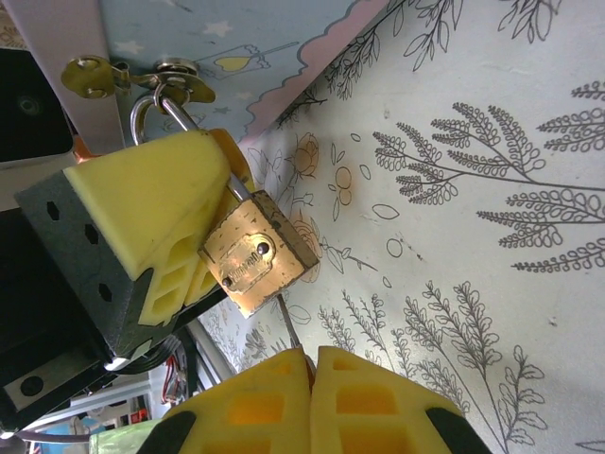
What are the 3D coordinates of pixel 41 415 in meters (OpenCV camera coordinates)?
(-0.085, 0.061, 0.117)

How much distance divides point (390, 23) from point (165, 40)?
0.06 metres

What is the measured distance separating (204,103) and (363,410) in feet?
0.35

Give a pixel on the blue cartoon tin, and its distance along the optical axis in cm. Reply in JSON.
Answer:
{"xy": [235, 28], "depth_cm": 9.1}

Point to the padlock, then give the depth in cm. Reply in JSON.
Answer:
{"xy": [257, 253], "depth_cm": 9.9}

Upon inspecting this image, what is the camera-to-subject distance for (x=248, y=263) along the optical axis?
0.333 feet

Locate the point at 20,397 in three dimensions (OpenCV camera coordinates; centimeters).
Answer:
(-8.8, 5.3, 11.3)

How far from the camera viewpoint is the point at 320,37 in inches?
3.99

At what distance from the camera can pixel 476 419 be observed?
9.0 centimetres

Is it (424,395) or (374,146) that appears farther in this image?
(374,146)

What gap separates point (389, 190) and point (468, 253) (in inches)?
1.20

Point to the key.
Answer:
[288,325]

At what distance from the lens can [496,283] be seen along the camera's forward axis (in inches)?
3.24

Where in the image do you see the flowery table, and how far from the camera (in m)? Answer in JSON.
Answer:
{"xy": [492, 188], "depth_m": 0.081}

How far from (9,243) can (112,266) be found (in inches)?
2.09

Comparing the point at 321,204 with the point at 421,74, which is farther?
the point at 321,204

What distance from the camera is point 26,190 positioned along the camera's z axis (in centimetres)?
10.9

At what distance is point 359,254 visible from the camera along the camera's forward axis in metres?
0.12

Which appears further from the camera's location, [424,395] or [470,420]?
[470,420]

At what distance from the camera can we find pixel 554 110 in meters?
0.07

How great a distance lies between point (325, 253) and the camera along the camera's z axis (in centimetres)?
14.2
